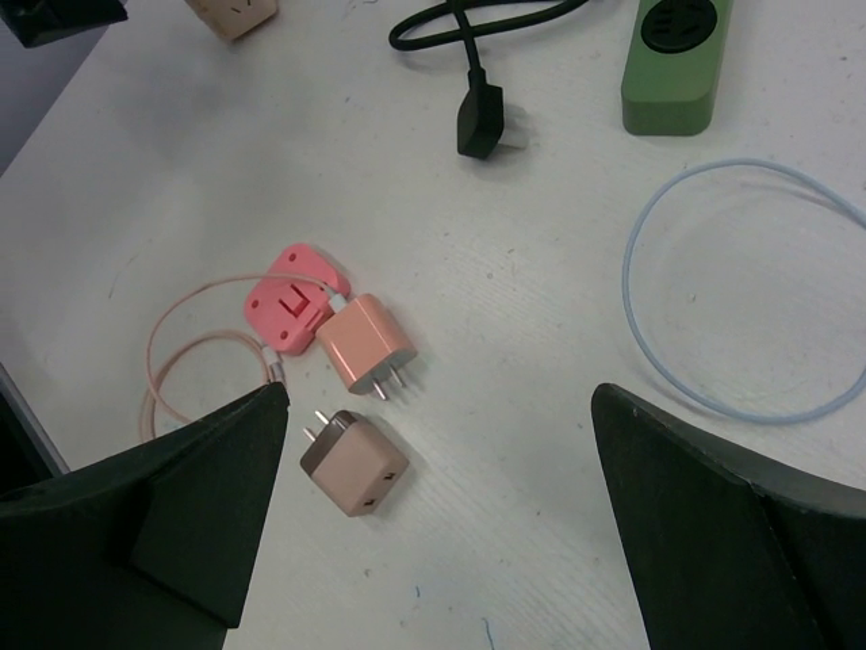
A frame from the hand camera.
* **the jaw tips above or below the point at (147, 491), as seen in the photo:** Above
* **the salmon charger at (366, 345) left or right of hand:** Left
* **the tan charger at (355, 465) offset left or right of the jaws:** Left 45mm
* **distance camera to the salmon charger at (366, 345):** 296mm
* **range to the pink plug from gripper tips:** 217mm
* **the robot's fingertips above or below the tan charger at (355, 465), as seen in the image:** Above
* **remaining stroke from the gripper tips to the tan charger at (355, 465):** 44mm
